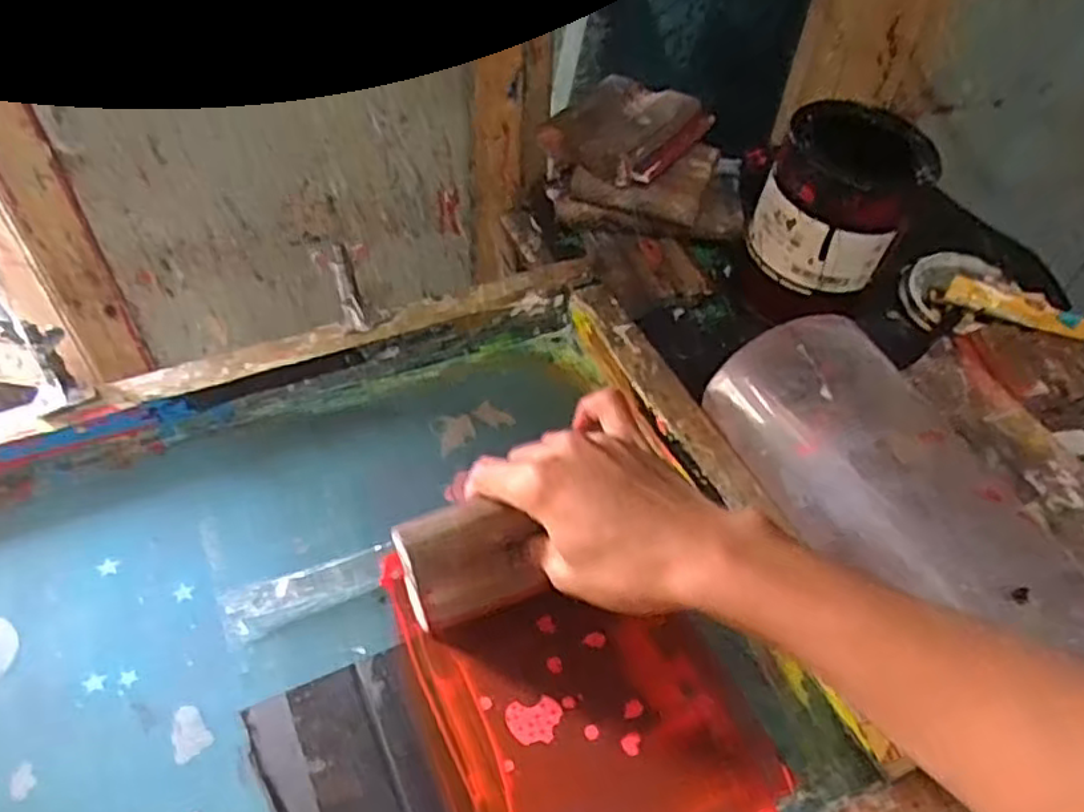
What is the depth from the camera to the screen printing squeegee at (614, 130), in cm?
63.1
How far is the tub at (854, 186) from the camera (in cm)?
58.4
